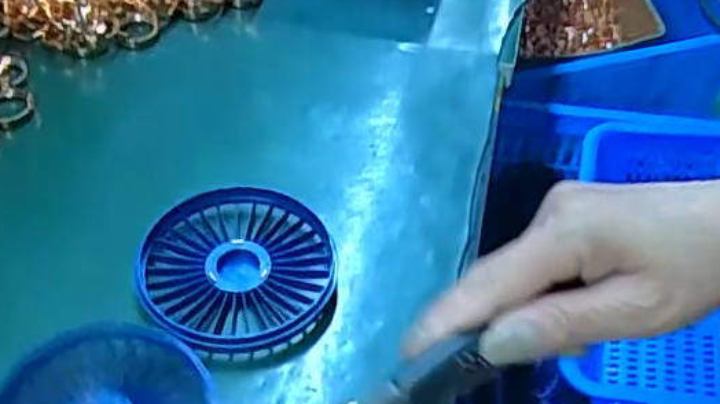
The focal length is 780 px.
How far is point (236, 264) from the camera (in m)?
0.339
